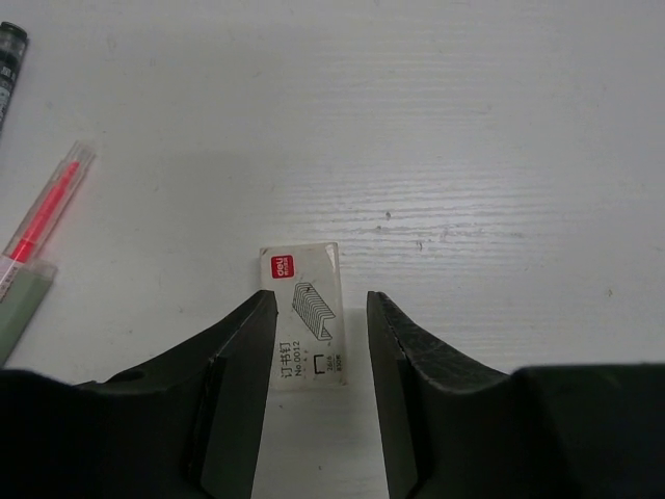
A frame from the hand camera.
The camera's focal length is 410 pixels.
[request] From the red pen located at (46,213), how far is the small white staple box located at (299,267)?
[reply] 107 mm
[request] From where this photo was taken, how far away is the red pen located at (46,213)?
[reply] 165 mm
[request] What's the camera's distance to the small white staple box located at (299,267)?
[reply] 164 mm
[request] What is the direct line distance between point (67,269) and point (366,325)?
[reply] 125 mm
[request] Need depth of point (67,269) from the camera.
[reply] 165 mm
